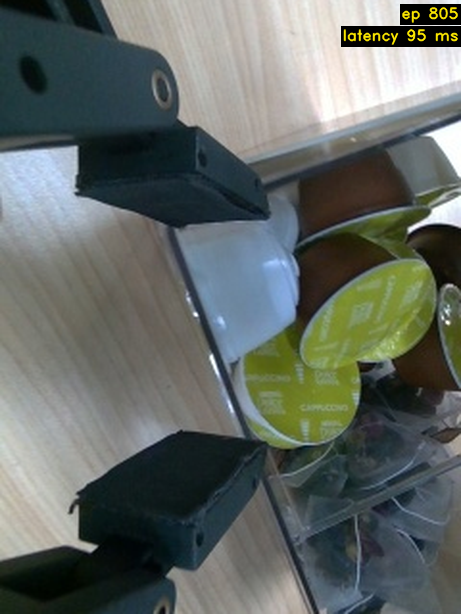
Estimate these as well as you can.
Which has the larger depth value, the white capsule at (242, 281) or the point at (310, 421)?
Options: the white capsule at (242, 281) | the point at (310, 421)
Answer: the point at (310, 421)
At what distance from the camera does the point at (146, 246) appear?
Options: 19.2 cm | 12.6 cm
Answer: 19.2 cm
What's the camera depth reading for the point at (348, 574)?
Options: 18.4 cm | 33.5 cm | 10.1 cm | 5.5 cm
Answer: 18.4 cm
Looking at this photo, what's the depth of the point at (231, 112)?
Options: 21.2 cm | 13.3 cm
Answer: 21.2 cm
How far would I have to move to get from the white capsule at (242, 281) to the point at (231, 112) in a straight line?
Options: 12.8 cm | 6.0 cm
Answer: 12.8 cm
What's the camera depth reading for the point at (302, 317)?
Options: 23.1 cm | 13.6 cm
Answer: 13.6 cm
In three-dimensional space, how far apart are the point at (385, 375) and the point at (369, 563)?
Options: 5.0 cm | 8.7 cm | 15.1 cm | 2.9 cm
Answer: 8.7 cm
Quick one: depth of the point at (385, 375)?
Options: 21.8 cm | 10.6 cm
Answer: 21.8 cm
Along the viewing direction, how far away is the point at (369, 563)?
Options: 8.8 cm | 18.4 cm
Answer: 18.4 cm
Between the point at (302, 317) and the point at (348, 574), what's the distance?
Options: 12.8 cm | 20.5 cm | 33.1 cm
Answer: 12.8 cm
